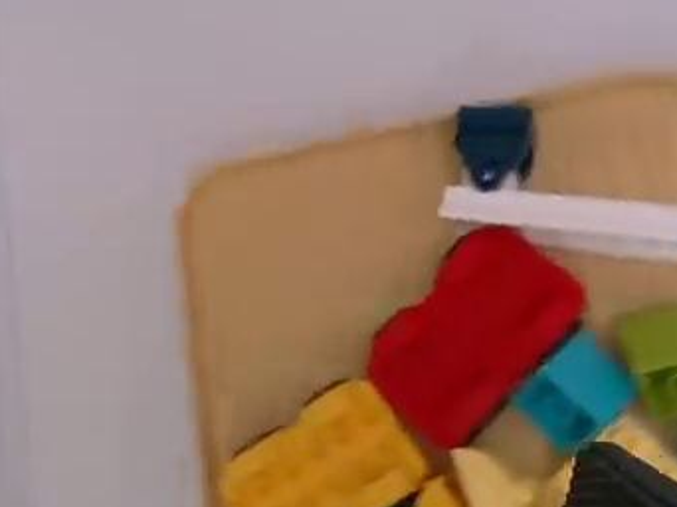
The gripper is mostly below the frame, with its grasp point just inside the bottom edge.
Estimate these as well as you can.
### In the direction the gripper is pointing, how far off is the lego blocks at [325, 476]? Roughly is fine.
About 8 inches

### Should the hand be moved left or right to match up with the lego blocks at [325, 476]?
Right

